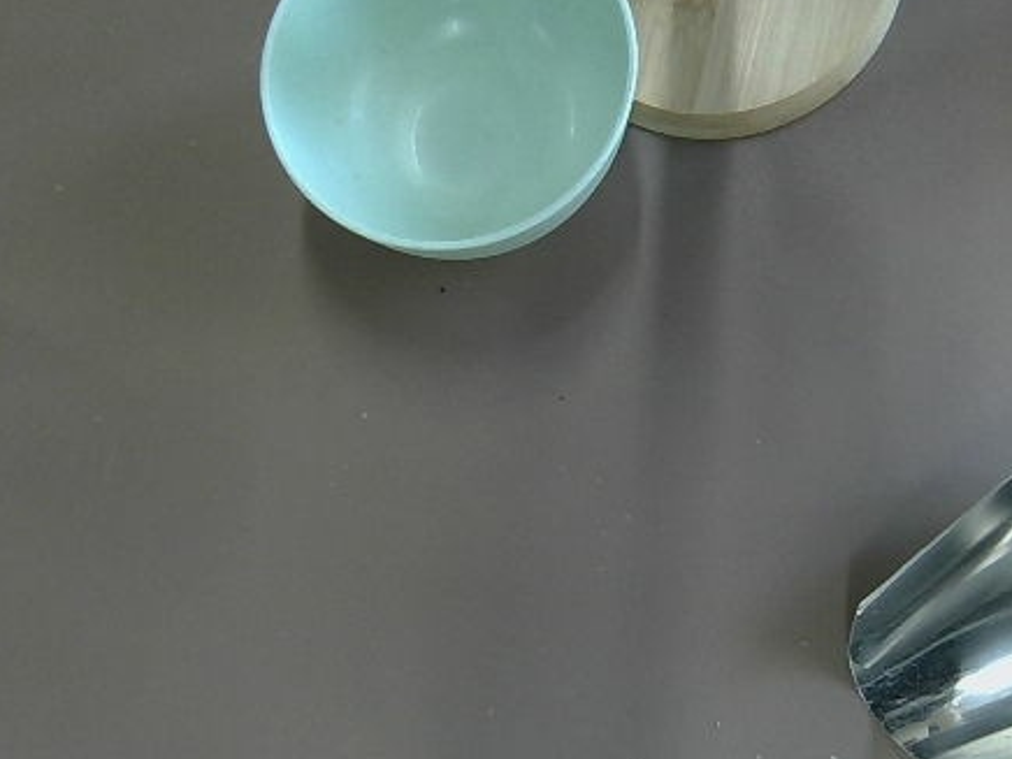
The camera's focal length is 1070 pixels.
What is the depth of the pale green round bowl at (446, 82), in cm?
38.2
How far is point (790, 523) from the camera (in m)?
0.405
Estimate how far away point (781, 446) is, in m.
0.408
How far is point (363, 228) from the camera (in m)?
0.372
